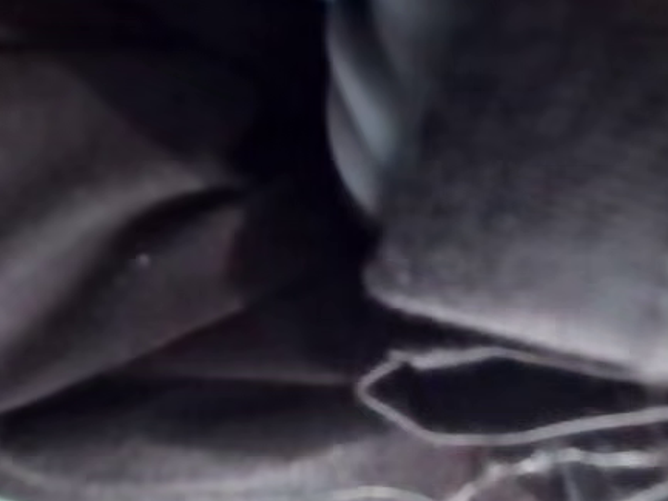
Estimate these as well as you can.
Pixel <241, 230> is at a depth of 3 inches.
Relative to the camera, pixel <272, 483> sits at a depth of 3 inches.
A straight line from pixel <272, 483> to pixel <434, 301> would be 2 inches long.
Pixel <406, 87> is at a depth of 2 inches.
